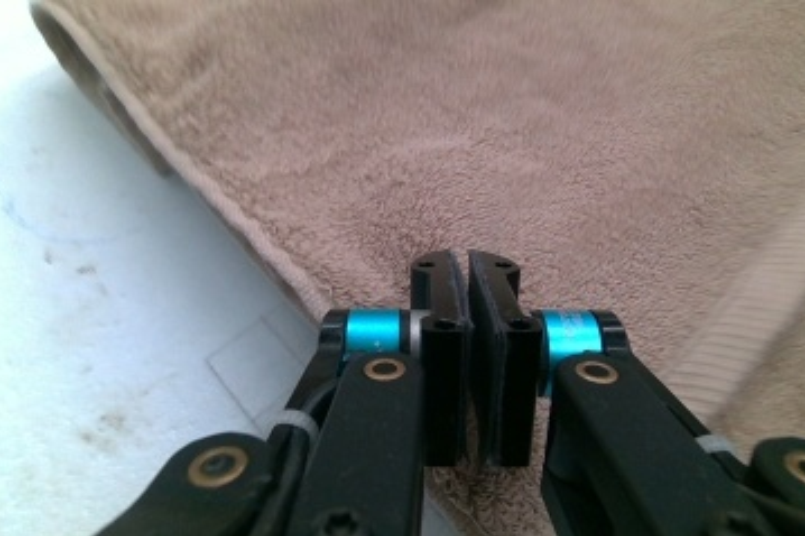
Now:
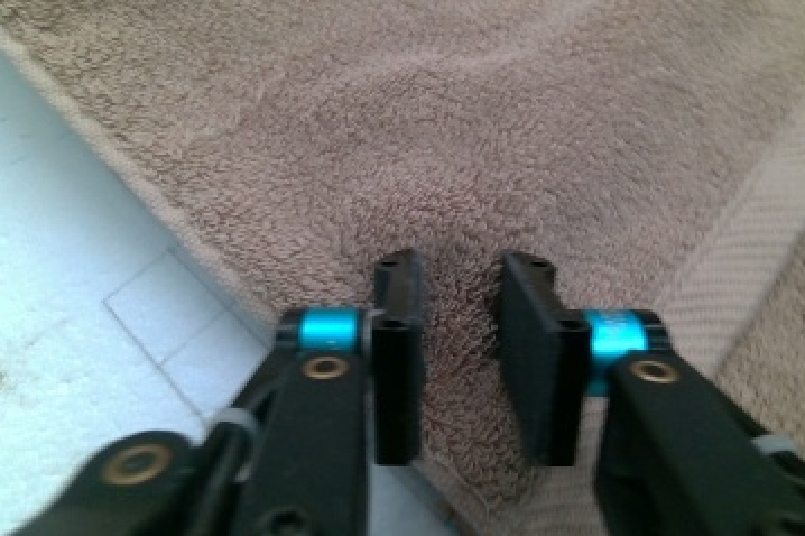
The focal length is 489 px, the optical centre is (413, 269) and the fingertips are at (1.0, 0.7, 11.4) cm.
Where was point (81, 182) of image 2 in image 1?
[188, 253]
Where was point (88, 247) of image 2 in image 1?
[193, 311]
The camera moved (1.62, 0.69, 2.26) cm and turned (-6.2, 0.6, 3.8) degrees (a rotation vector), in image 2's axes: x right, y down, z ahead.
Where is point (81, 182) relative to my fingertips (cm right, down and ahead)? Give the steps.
Same point in image 1: (188, 253)
Lens distortion: small
Without the rotation = (188, 253) rotated by (6.2, -0.6, -3.8) degrees = (178, 215)
Disparity in x = 178 - 81 = 97 px
Pixels from centre = 178 - 413 = -235 px
Depth = (focal length * move right - pixels from centre * move ahead) / disparity = (489 * 1.62 - (-235) * 2.26) / 97 = (792.18 - (-531.1)) / 97 = 1323.28 / 97 = 13.6 cm
Right of the camera = (x - centre x) * depth / focal length = (81 - 413) * 13.6 / 489 = -9.2 cm
Down from the camera = (y - centre y) * depth / focal length = (182 - 269) * 13.6 / 489 = -2.4 cm
From the fingertips = (right, down, depth) - fingertips = (-9.2, -2.4, 13.6) - (1.0, 0.7, 11.4) = (-10.2, -3.1, 2.2) cm
If I closed now, would that point be between the fingertips? no
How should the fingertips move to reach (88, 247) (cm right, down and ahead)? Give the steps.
Same point in image 1: (193, 311)
Lens distortion: small
Without the rotation = (193, 311) rotated by (6.2, -0.6, -3.8) degrees = (189, 273)
Disparity in x = 189 - 88 = 101 px
Pixels from centre = 189 - 413 = -224 px
Depth = (focal length * move right - pixels from centre * move ahead) / disparity = (489 * 1.62 - (-224) * 2.26) / 101 = (792.18 - (-506.24)) / 101 = 1298.42 / 101 = 12.9 cm
Right of the camera = (x - centre x) * depth / focal length = (88 - 413) * 12.9 / 489 = -8.6 cm
Down from the camera = (y - centre y) * depth / focal length = (247 - 269) * 12.9 / 489 = -0.6 cm
From the fingertips = (right, down, depth) - fingertips = (-8.6, -0.6, 12.9) - (1.0, 0.7, 11.4) = (-9.6, -1.3, 1.5) cm
If I closed now, would that point be between the fingertips? no
